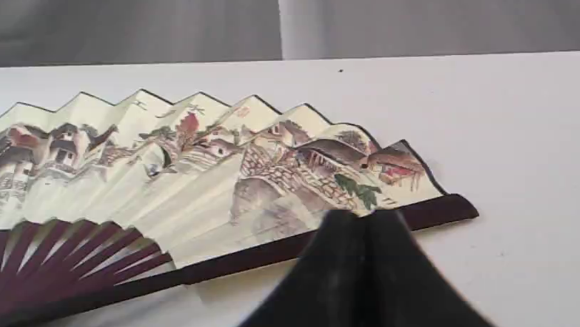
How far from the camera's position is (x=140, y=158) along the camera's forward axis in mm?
535

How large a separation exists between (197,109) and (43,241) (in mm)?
198

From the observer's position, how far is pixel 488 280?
39.9cm

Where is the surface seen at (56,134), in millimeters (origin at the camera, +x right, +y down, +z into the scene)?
(-197, -26, 583)

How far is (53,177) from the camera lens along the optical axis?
522 millimetres

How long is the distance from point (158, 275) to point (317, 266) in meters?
0.324

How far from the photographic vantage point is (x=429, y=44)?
4.701 ft

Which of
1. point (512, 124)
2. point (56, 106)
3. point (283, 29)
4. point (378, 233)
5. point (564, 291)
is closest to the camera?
point (378, 233)

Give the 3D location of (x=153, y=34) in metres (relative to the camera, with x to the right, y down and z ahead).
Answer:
(-0.302, -0.286, 1.466)

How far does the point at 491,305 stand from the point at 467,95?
266 millimetres

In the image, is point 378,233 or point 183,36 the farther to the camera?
point 183,36

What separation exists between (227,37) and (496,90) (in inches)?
36.55

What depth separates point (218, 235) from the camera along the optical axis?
0.441 m

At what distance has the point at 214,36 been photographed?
56.87 inches

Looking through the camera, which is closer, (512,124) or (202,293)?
(202,293)

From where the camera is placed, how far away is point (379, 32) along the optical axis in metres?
1.420

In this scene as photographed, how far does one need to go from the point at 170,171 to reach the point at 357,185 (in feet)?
0.478

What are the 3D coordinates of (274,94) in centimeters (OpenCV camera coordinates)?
(-1.5, -6.8, 63.6)

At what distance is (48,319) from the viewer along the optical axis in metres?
0.385

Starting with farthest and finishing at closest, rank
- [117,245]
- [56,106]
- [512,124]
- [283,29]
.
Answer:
[283,29] → [56,106] → [512,124] → [117,245]

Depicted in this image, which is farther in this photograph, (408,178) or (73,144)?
(73,144)

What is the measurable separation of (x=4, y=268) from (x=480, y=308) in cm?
29.0

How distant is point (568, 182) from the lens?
0.470 metres
